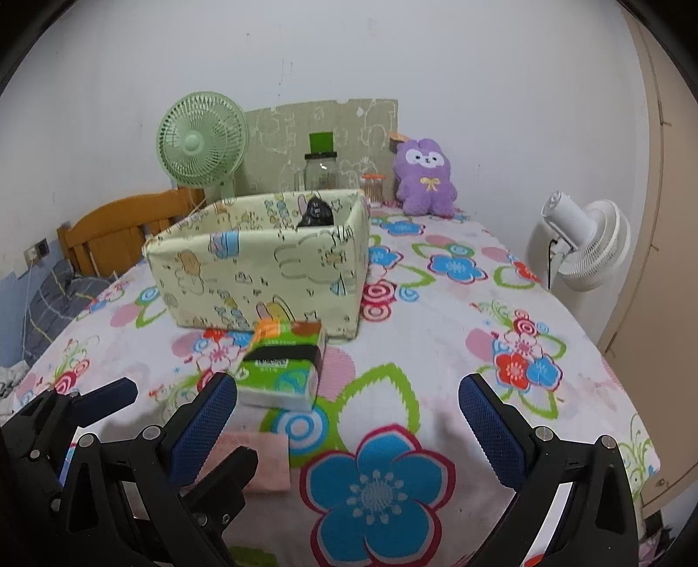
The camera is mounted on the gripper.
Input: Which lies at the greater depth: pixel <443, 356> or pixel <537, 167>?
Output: pixel <537, 167>
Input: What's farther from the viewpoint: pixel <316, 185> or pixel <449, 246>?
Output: pixel <316, 185>
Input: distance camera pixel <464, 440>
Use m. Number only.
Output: 0.137
